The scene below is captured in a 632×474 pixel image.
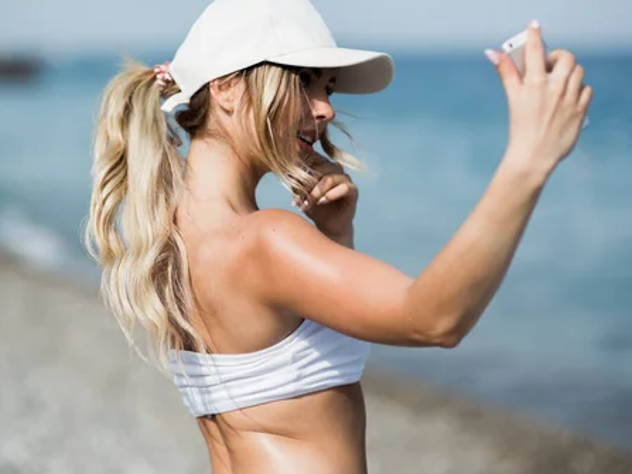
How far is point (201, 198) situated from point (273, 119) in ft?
0.81

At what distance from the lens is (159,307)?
8.14 ft

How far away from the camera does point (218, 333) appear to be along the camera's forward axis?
2.48 m

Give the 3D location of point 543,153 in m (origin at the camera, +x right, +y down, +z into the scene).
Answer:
(0.36, -0.13, 1.80)

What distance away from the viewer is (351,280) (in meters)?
2.06

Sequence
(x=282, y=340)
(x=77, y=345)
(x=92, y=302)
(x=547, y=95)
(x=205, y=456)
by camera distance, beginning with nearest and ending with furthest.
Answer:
(x=547, y=95)
(x=282, y=340)
(x=205, y=456)
(x=77, y=345)
(x=92, y=302)

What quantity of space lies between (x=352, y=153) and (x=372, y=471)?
501 centimetres

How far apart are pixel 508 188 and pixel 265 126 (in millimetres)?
737

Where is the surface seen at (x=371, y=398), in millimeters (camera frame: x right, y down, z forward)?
(450, 1316, 9336)

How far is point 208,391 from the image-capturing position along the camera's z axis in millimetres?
2551

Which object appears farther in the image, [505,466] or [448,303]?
[505,466]

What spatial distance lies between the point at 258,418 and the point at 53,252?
14507 millimetres

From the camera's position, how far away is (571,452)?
8076mm

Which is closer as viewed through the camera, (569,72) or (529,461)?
(569,72)

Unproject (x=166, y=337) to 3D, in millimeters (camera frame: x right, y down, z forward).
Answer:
(-339, 227, 2582)

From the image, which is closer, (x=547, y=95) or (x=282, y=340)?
(x=547, y=95)

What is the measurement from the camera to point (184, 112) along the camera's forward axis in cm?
262

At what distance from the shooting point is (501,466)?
773cm

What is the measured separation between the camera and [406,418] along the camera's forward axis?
8.84 metres

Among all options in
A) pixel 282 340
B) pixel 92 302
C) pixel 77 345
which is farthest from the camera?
pixel 92 302

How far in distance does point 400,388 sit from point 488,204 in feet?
26.4

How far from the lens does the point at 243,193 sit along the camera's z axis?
99.0 inches

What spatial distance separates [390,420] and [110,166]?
642 cm
